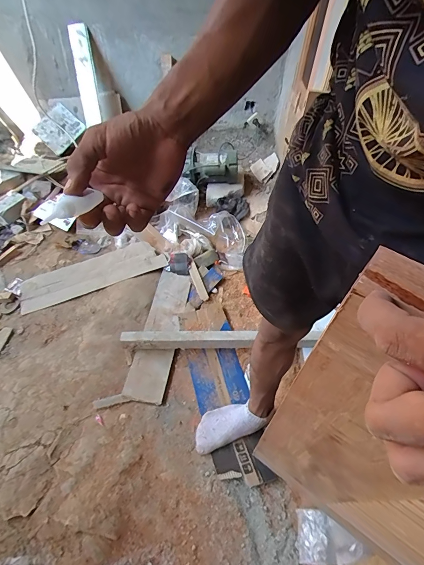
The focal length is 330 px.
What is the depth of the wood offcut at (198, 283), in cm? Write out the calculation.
Opposite edges: (191, 261), (207, 301)
Actual size ≈ 17.8 cm
Apparent size = √((207 − 191)² + (301 − 261)²) = 43 px
Distance from the camera = focal length × actual size ÷ apparent size = 330 × 17.8 ÷ 43 = 136.6 cm
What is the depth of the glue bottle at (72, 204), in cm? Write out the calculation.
Opposite edges: (40, 224), (103, 195)
Actual size ≈ 6.5 cm
Apparent size = √((103 − 40)² + (224 − 195)²) = 69 px
Distance from the camera = focal length × actual size ÷ apparent size = 330 × 6.5 ÷ 69 = 31.1 cm
